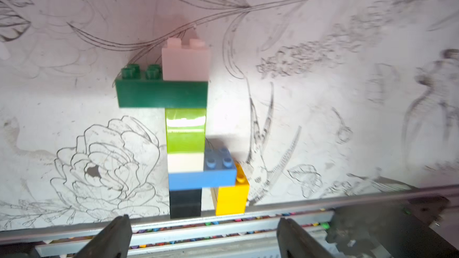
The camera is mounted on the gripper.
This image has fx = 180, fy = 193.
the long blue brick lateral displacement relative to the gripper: 1 cm to the right
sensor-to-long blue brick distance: 17 cm
